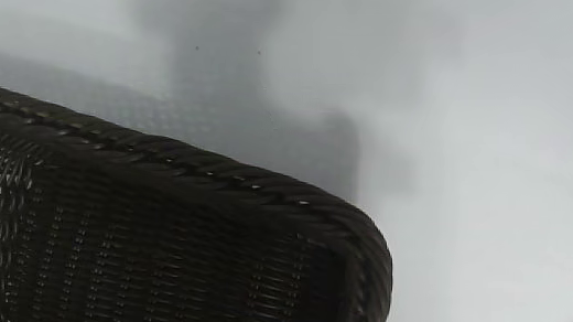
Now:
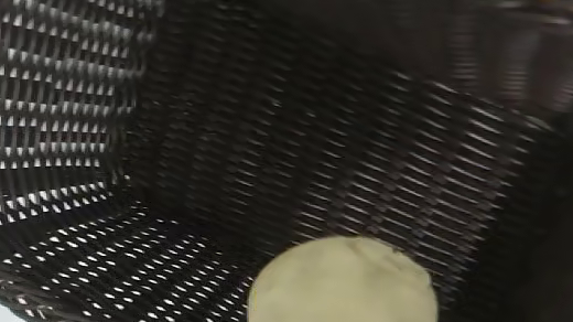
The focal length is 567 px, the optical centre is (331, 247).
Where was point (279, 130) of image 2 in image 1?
[126, 269]
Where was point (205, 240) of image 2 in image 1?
out of view
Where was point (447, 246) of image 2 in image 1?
out of view
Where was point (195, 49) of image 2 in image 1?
[55, 211]
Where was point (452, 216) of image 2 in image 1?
out of view
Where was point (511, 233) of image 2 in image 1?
out of view
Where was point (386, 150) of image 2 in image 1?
[210, 275]
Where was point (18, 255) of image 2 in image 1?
out of view
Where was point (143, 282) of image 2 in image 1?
out of view
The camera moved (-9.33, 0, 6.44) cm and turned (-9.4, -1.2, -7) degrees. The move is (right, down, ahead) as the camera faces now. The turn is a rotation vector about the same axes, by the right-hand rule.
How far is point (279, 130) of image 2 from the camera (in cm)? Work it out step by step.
In image 1: (126, 269)
Lens distortion: small
Corrected for the turn = (126, 269) rotated by (9.4, 1.2, 7) degrees = (142, 151)
Shift in x = 142 − 279 = -137 px
Pixels from centre = 142 − 331 = -189 px
Depth = (focal length × move right − pixels from centre × move ahead) / shift = (567 × (-9.33) − (-189) × 6.44) / (-137) = (-5290.11 − (-1217.16)) / (-137) = -4072.95 / (-137) = 29.7 cm
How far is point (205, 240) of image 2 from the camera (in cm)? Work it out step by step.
In image 1: out of view, so can't triangulate
Depth ≈ 32.3 cm
